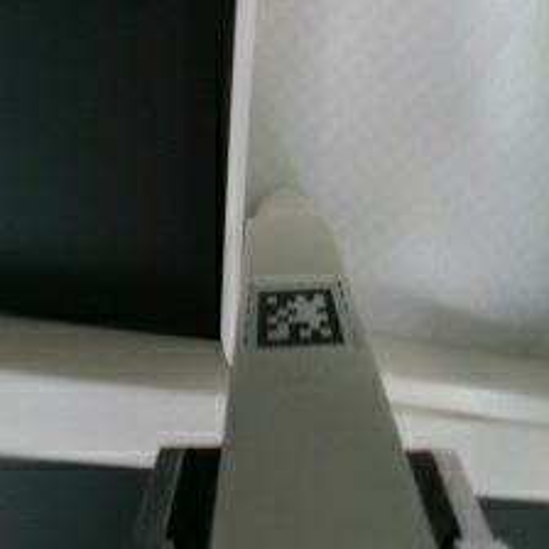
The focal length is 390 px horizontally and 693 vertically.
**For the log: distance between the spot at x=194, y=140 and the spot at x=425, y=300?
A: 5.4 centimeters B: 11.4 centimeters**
B

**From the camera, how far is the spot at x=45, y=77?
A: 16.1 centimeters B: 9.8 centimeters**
A

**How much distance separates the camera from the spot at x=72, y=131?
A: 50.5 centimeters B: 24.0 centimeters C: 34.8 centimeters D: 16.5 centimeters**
D

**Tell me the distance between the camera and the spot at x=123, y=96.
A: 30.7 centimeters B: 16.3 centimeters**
B

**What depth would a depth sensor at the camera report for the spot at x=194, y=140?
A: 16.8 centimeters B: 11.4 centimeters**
A

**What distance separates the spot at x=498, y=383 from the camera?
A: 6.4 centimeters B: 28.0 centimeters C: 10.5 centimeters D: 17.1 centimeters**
D

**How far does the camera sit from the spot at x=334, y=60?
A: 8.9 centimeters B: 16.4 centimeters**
B

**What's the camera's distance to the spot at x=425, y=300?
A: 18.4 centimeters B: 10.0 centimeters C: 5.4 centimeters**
A

